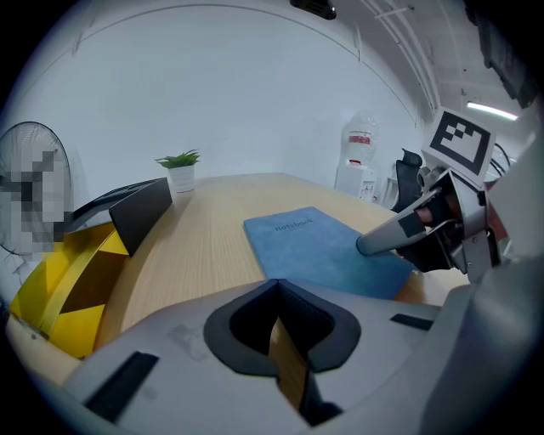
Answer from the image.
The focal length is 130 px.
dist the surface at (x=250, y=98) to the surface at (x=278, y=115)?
It's about 0.210 metres.

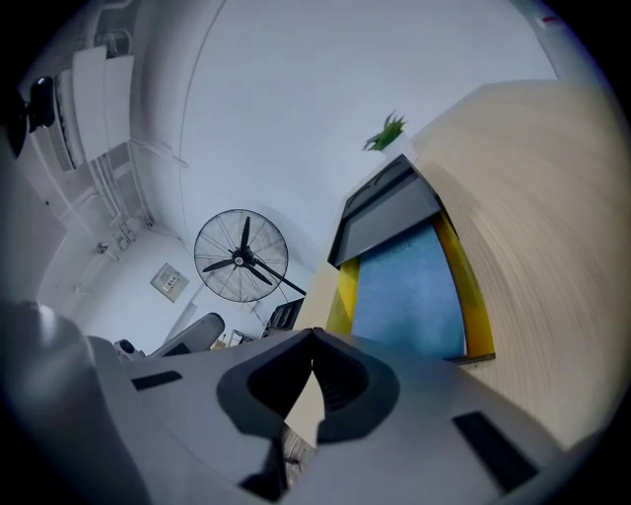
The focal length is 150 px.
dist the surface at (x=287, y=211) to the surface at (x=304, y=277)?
It's about 0.831 metres.

